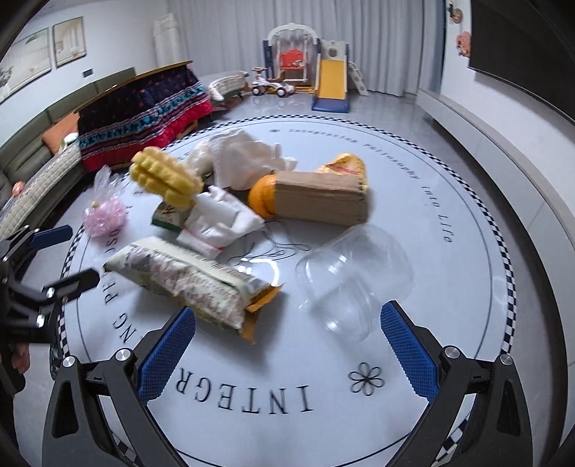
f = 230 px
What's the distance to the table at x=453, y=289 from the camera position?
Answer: Depth: 0.205 meters.
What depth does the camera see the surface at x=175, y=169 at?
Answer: Somewhere near 0.234 meters.
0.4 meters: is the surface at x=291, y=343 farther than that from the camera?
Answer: Nope.
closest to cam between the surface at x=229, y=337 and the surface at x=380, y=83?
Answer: It's the surface at x=229, y=337.
